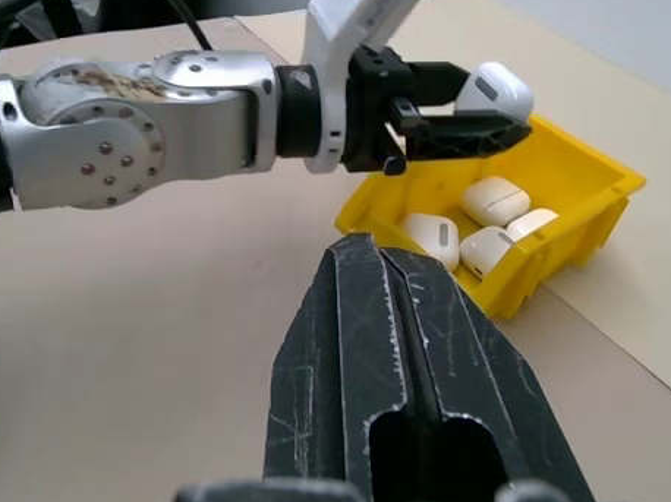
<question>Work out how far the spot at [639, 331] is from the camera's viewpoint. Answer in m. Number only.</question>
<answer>0.363</answer>
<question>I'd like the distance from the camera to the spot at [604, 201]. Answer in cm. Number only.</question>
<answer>35.2</answer>
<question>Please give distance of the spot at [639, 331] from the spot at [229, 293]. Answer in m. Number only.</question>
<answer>0.256</answer>
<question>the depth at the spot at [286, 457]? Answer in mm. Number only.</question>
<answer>59</answer>
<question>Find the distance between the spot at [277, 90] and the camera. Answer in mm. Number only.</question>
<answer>268</answer>
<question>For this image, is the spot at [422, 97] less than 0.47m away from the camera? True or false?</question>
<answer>True</answer>
